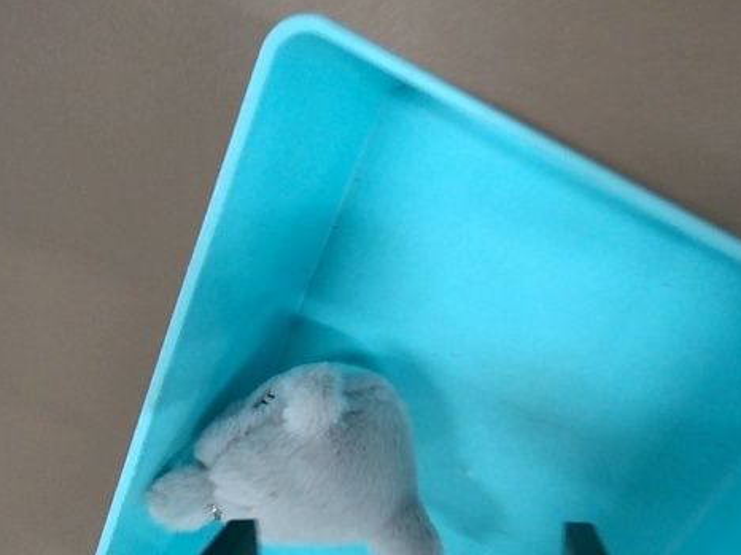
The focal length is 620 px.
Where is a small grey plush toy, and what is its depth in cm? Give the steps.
Position in the image: (309, 469)
Edge pixels: (290, 545), (335, 363)
Size in pixels = √((335 − 290)² + (545 − 363)²) = 187 px
Physical size ≈ 7.9 cm
Distance = focal length × physical size ÷ size in pixels = 620 × 7.9 ÷ 187 = 26.2 cm
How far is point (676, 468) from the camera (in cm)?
29.5
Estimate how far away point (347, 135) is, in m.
0.242
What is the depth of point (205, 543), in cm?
34.2
